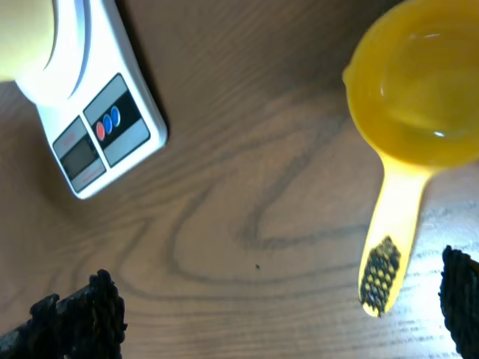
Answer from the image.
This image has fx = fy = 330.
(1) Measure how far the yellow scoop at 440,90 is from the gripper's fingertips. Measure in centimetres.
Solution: 11.6 cm
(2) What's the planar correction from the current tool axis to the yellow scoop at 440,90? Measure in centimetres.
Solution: 7.5 cm to the right, 4.7 cm up
